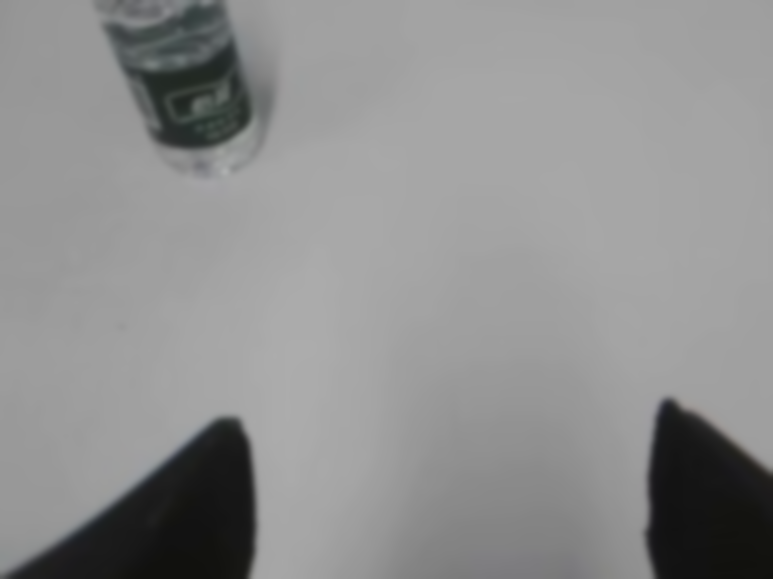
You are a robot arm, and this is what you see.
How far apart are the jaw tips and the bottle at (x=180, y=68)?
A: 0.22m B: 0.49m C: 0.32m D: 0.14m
C
